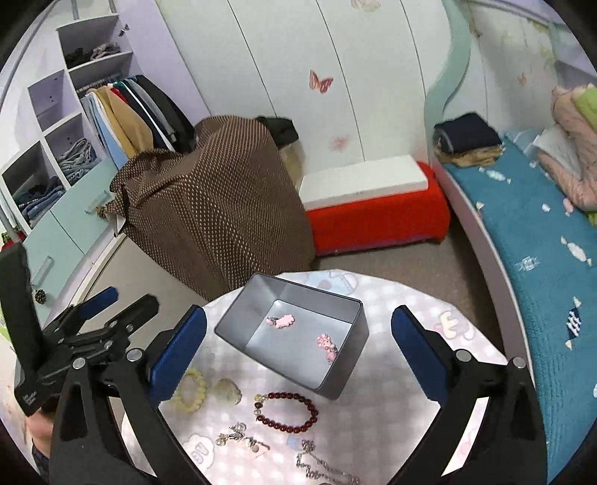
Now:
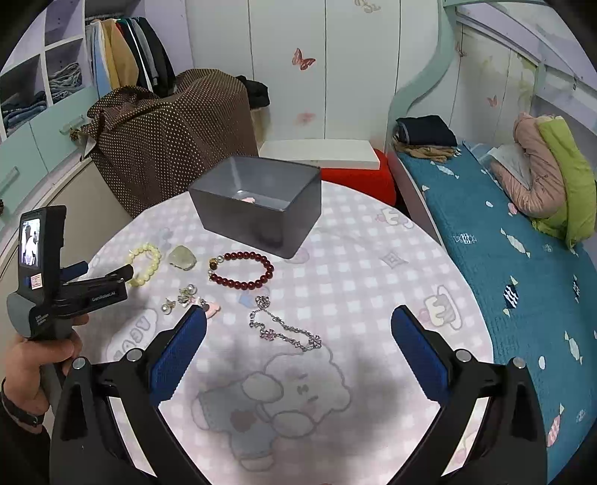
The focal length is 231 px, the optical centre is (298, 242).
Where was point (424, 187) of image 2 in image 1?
[478, 205]
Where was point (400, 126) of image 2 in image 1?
[440, 135]
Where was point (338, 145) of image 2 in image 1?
[380, 167]
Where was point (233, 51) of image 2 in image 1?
[244, 88]
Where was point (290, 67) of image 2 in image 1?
[309, 93]
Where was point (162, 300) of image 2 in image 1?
[215, 432]
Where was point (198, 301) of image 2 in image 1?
[248, 439]
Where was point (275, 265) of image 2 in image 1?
[320, 409]
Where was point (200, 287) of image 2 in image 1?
[249, 425]
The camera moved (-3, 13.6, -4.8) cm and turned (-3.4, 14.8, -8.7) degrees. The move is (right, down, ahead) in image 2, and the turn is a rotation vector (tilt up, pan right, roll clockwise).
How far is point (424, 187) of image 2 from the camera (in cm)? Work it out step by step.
Same point in image 1: (478, 205)
Lens distortion: too large to triangulate
Estimated depth ≈ 83.4 cm
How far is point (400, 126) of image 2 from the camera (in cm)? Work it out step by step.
Same point in image 1: (440, 135)
Lens distortion: too large to triangulate
Estimated depth ≈ 99.0 cm
